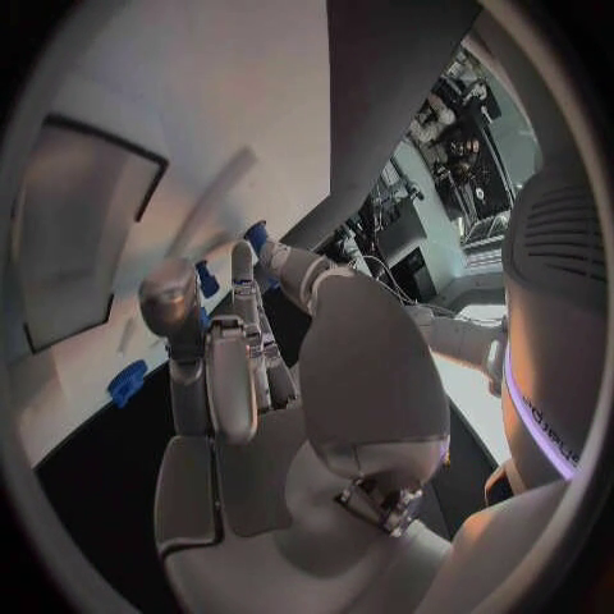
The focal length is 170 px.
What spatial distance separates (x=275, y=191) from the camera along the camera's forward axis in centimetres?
11.5

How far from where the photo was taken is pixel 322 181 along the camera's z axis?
159 mm

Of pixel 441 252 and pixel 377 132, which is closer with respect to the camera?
pixel 377 132

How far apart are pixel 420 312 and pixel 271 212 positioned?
1.449 feet

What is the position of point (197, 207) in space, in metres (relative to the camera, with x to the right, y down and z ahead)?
(-0.052, -0.039, 0.070)

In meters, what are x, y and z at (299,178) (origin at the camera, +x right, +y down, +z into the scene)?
(-0.002, -0.082, 0.123)

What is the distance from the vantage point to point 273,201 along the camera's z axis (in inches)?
4.92

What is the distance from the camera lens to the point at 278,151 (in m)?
0.081

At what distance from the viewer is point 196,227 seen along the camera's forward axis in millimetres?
80

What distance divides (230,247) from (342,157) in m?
0.125

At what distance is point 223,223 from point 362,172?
224 mm

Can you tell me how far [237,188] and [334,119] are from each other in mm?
72

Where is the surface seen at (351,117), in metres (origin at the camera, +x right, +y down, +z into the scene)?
(0.035, -0.108, 0.092)

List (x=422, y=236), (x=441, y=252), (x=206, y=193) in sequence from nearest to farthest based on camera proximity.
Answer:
(x=206, y=193) < (x=422, y=236) < (x=441, y=252)

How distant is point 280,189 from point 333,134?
5.2 centimetres

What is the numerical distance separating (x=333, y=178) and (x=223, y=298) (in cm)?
21.7

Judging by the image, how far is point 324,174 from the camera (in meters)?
0.148

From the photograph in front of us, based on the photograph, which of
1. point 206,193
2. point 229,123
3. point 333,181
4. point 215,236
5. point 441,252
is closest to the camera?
point 229,123

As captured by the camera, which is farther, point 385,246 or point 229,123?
point 385,246

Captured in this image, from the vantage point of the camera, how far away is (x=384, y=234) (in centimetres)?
143.6

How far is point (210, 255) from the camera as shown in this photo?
115 millimetres

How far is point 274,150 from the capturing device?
0.257ft

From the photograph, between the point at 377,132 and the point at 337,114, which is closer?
the point at 337,114
